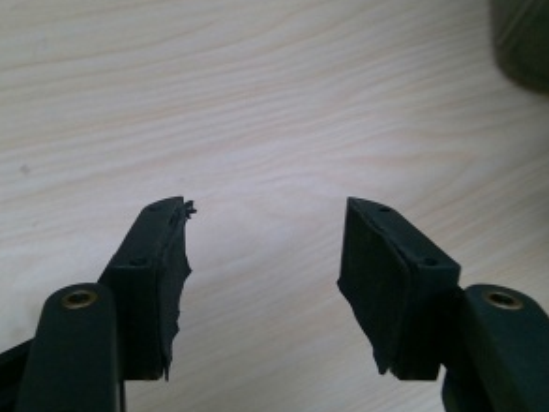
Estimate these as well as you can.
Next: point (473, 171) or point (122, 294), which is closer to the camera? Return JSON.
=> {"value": "point (122, 294)"}
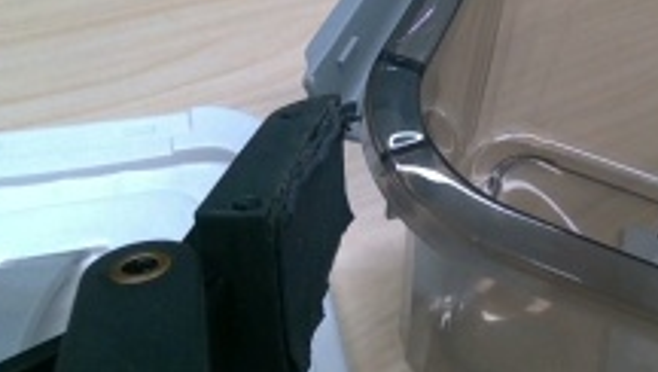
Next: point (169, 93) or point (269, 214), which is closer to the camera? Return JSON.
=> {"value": "point (269, 214)"}
